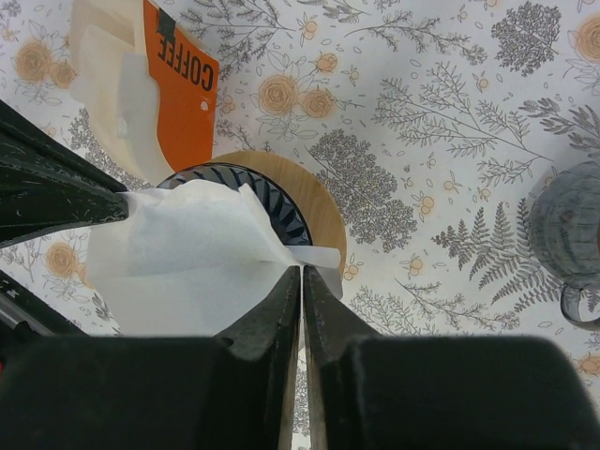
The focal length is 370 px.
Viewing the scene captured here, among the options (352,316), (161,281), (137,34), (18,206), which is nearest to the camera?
(352,316)

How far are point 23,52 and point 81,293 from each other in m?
0.275

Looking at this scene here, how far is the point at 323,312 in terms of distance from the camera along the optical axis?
94mm

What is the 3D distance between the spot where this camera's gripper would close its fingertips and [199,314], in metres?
0.060

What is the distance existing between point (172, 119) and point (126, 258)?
0.170 meters

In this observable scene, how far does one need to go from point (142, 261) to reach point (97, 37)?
0.198 m

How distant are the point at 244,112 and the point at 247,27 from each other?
84 mm

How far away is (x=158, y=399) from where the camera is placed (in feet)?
0.100

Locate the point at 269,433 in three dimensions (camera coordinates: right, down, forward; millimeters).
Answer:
(-6, 34, 60)

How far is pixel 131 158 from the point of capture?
27.9cm

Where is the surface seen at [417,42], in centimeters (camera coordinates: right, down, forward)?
(10.6, -17.3, 33.9)

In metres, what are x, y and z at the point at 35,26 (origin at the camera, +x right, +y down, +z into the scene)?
(-0.294, -0.221, 0.398)

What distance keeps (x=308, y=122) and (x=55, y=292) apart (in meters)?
0.344

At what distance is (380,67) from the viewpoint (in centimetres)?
34.5

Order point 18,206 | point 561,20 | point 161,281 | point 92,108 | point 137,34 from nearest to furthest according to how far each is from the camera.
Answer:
point 18,206, point 161,281, point 137,34, point 92,108, point 561,20

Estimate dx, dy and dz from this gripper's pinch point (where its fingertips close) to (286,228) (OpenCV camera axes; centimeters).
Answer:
(-0.7, -2.0, 2.9)

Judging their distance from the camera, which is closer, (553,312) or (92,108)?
(92,108)

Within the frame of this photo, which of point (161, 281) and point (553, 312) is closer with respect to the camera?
point (161, 281)

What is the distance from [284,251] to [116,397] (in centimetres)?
12.8

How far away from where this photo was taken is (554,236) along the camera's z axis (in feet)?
0.962

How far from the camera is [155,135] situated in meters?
0.287

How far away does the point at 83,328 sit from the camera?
1.356ft

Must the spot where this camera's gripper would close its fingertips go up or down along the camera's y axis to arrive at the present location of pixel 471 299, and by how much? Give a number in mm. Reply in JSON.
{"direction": "down", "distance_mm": 48}

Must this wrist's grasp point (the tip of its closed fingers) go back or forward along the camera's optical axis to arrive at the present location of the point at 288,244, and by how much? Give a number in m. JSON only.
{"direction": "forward", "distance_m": 0.030}

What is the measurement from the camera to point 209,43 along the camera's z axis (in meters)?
0.369

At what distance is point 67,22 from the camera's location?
0.391 metres

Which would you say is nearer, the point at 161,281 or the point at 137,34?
the point at 161,281
